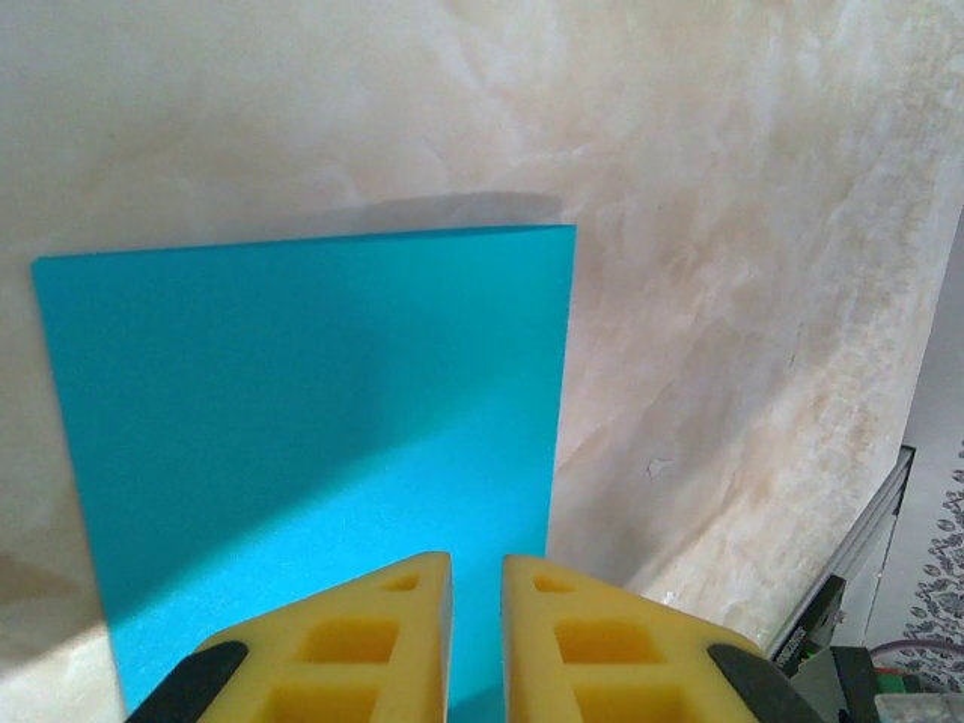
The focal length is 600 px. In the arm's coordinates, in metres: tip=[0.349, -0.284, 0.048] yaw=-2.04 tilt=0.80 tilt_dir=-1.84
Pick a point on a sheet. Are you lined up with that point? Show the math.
Sheet: pixel (302, 422)
Going straight down, the gripper lands at: (366, 510)
Offset right in the image ≈ -0.012 m
Offset up in the image ≈ 0.021 m
Image right, in the arm's axes = (cos(yaw), sin(yaw)) = (cos(-2.04), sin(-2.04)) = (-0.452, -0.892)
Image up, in the arm's axes = (-sin(yaw), cos(yaw)) = (0.892, -0.452)
Move = offset right × image right + offset up × image up = -0.012 × (-0.452, -0.892) + 0.021 × (0.892, -0.452) = (0.024, 0.001) m
Target = tip + move = (0.349, -0.284) + (0.024, 0.001) = (0.373, -0.283) m
Length of the move = √(0.024² + 0.001²) = 0.024 m
Lined up (within 0.02 m)? 0.024 ≥ 0.02, so no
